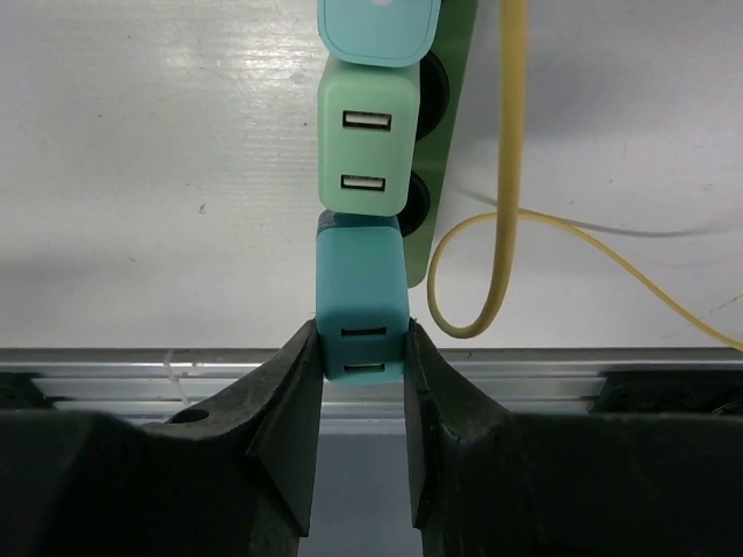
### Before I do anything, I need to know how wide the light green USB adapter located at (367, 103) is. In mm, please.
About 25 millimetres.

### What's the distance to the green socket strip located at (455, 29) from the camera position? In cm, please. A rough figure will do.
About 14 centimetres.

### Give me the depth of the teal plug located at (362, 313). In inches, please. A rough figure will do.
About 5 inches.

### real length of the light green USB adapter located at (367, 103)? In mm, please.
About 40 millimetres.

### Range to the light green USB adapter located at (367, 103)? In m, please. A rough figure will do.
About 0.11 metres.

